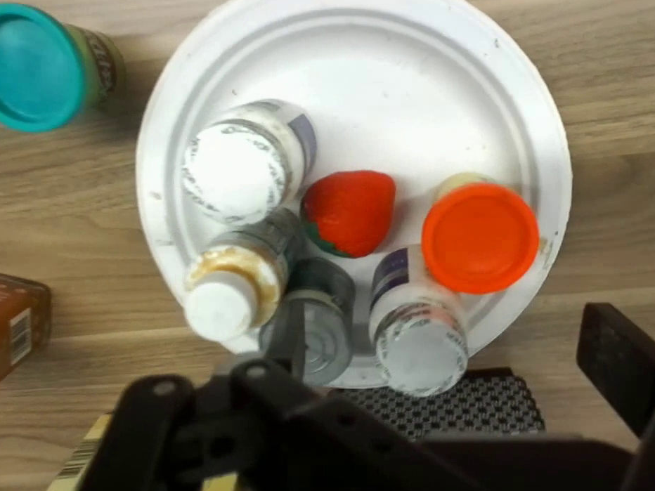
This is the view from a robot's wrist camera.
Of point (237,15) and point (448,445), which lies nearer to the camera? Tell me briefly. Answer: It's point (448,445).
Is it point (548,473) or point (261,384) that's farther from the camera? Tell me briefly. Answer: Point (261,384).
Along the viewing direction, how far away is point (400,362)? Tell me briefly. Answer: 0.216 m.
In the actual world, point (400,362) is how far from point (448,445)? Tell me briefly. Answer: About 0.122 m.
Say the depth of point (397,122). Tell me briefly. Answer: The camera is 0.262 m from point (397,122).
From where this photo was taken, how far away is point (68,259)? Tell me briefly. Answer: About 0.311 m from the camera.
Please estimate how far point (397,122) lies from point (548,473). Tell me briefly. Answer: About 0.203 m apart.
